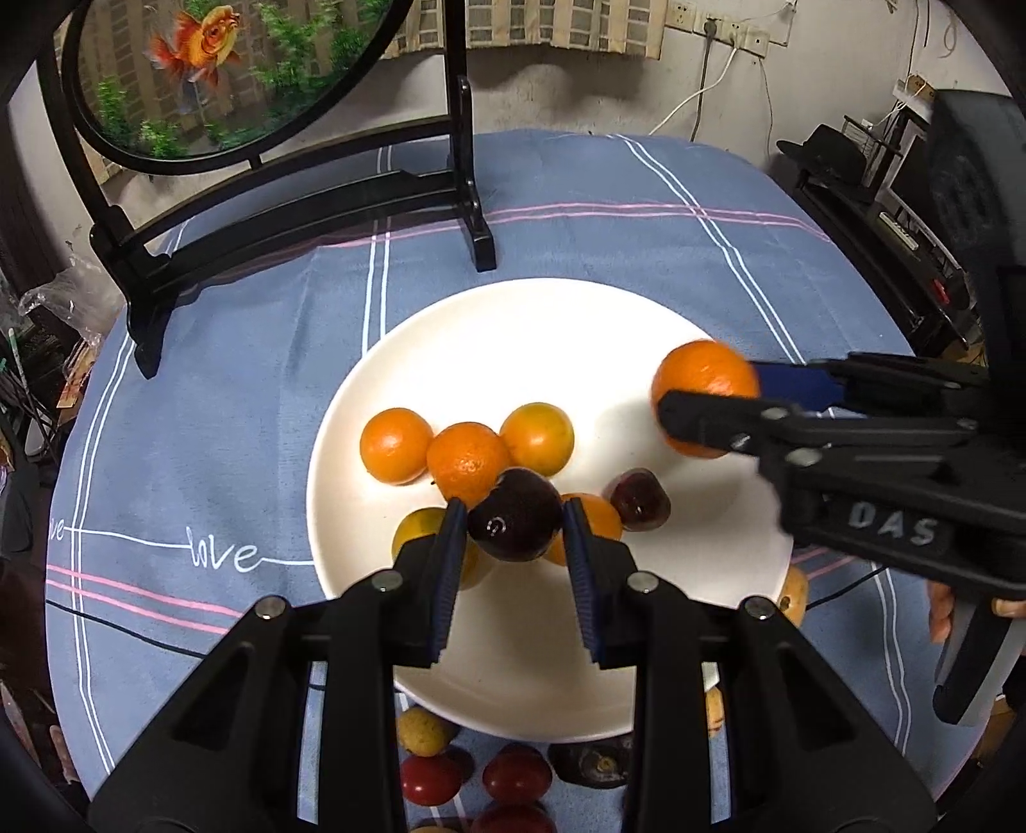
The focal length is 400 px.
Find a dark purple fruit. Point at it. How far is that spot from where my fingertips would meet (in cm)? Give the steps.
Where the fingertips would meet: pixel (511, 508), depth ≈ 13.1 cm
Dark purple fruit: pixel (513, 523), depth ≈ 11.5 cm
Ahead = object depth − fingertip depth = 11.5 − 13.1 = -1.6 cm
Right of the fingertips ≈ 0.1 cm
Down from the fingertips ≈ 0.0 cm
Straight-line distance = √(ahead² + right² + down²) = √((-1.6)² + 0.1² + 0.0²) = 1.6 cm
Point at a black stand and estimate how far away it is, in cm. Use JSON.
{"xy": [289, 212], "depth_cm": 27.3}
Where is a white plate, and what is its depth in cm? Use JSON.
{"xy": [513, 346], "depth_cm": 24.4}
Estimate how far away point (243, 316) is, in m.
0.275
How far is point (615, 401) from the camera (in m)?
0.230
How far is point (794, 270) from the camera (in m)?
0.296
